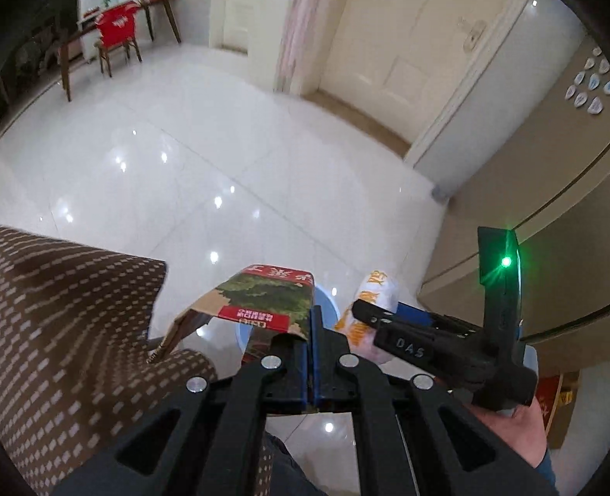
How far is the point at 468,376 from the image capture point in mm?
97

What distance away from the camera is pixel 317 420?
2.006 ft

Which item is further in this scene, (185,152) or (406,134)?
(406,134)

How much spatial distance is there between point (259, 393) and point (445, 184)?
1.469 metres

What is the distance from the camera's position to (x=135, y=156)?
2.954ft

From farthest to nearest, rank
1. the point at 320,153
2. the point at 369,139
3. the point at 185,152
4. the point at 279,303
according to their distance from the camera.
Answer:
1. the point at 369,139
2. the point at 320,153
3. the point at 185,152
4. the point at 279,303

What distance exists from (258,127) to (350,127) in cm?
54.8

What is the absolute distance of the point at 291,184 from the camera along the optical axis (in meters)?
0.989

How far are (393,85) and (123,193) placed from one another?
1.566 meters

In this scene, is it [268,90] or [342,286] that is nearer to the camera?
[342,286]

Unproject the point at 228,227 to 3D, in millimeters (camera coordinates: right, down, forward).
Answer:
(-278, -77, 841)

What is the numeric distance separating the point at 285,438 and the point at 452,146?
4.864 feet

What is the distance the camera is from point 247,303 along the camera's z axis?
0.353 feet

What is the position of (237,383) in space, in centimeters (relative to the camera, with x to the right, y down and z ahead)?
(-2.2, 4.3, 6.5)

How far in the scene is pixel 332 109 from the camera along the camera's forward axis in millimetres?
1347

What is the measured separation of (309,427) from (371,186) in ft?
3.392

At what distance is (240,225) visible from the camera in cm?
85.5

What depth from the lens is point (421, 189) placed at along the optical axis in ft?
3.878

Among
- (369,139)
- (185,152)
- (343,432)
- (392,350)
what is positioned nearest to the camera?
(392,350)

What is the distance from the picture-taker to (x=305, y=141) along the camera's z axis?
44.73 inches

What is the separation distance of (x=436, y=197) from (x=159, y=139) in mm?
1528

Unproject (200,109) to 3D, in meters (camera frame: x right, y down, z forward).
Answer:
(-0.609, -0.810, 1.126)

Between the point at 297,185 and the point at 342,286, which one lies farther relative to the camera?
the point at 297,185
